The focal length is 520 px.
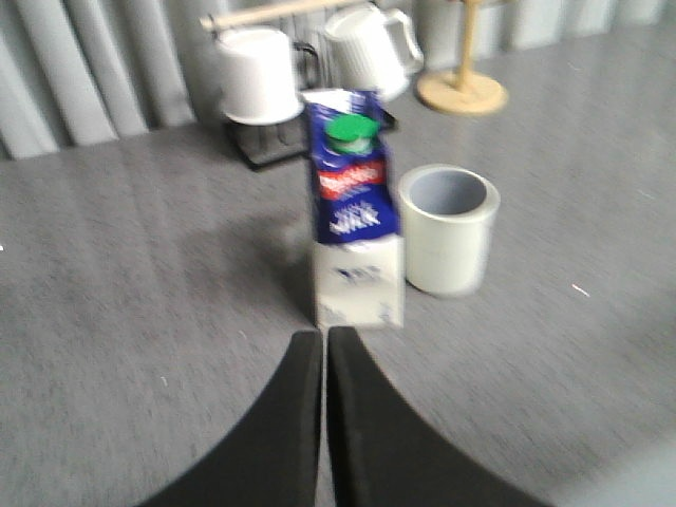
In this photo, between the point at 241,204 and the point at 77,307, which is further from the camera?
the point at 241,204

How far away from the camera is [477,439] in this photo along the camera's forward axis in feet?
1.260

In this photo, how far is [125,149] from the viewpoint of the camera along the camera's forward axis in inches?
28.98

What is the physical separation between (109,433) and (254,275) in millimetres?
193

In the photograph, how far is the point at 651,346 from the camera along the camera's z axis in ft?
1.408

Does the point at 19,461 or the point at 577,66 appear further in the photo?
the point at 577,66

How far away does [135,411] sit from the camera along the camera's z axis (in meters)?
0.415

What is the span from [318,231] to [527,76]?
1.887 feet

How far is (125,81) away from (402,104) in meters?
0.399

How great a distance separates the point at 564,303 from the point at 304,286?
24.2 centimetres

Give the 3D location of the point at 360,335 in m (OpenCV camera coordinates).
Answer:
(0.020, 0.094, 0.464)

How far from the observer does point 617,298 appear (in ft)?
1.541

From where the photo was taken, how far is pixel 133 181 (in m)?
0.675

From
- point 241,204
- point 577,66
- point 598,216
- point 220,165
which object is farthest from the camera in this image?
point 577,66

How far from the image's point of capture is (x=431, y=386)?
0.420m

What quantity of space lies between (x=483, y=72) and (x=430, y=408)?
608 millimetres

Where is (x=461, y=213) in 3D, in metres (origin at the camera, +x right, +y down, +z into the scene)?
(0.122, -0.016, 0.514)

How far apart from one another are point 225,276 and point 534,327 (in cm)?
30.0

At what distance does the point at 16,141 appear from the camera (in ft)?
2.335

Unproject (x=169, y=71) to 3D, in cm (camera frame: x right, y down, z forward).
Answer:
(-24.3, -22.9, 75.0)

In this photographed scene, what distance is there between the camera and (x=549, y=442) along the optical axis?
14.89 inches

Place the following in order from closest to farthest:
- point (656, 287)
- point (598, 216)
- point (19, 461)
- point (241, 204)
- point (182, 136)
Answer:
point (19, 461), point (656, 287), point (598, 216), point (241, 204), point (182, 136)

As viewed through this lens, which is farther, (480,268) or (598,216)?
(598,216)
